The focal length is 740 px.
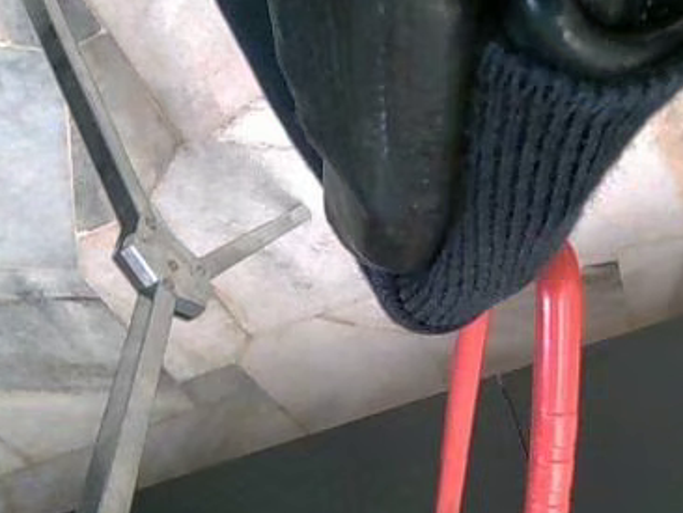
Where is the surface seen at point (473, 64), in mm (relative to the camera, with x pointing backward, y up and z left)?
(-66, 17, -12)

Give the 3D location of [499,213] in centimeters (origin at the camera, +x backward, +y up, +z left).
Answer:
(-6.7, 0.4, -1.4)

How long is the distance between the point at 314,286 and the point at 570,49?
90.9cm

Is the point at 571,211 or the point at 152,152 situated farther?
the point at 152,152

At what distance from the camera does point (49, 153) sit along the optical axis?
0.827 meters

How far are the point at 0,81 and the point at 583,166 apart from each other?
2.660ft

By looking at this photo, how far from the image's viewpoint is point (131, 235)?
0.532m

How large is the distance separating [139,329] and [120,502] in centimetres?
12.6

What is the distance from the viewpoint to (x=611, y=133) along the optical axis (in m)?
0.063

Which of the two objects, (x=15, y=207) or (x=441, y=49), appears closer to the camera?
(x=441, y=49)

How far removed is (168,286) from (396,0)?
0.465 m

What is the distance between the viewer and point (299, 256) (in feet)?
3.075

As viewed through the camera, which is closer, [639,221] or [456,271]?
[456,271]

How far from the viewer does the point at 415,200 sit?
69 millimetres

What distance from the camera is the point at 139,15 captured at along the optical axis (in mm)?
749

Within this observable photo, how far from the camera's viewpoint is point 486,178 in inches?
2.59

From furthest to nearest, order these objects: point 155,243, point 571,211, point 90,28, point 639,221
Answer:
point 639,221, point 90,28, point 155,243, point 571,211

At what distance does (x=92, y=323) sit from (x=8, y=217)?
17.1cm

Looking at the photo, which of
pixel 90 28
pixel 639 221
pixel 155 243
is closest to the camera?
pixel 155 243

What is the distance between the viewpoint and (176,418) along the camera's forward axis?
1.092m

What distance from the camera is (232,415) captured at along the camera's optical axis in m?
1.100

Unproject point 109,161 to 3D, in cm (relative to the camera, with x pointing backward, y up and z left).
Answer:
(-57.0, 6.8, 16.6)

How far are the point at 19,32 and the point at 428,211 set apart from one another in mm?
774
